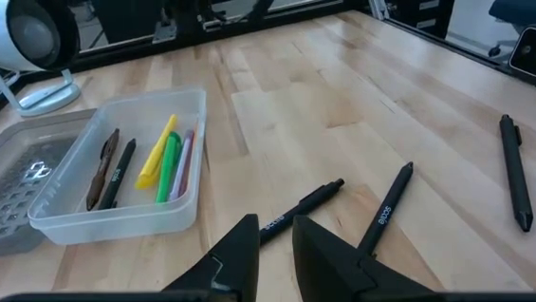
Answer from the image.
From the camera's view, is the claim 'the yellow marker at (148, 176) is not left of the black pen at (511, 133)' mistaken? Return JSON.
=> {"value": "yes"}
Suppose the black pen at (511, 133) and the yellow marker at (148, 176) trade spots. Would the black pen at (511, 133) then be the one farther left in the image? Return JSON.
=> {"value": "yes"}
